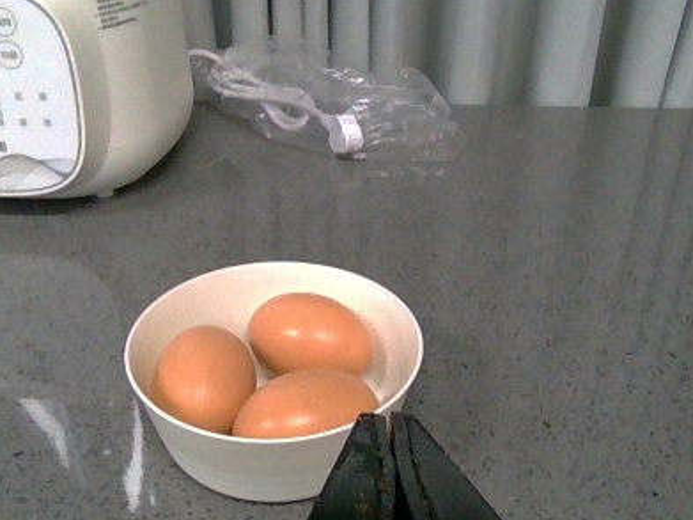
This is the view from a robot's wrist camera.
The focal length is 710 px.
The white bowl at [277, 453] further away than the point at [419, 254]? Return a boolean.
Answer: false
At what distance from the camera does the point at [374, 102] appear?
Answer: That's 22.2 inches.
how far apart the white bowl at [277, 453] and the point at [374, 102]
Answer: Around 15.1 inches.
Estimate how far from the lens the point at [459, 435] is.
Answer: Approximately 11.9 inches.
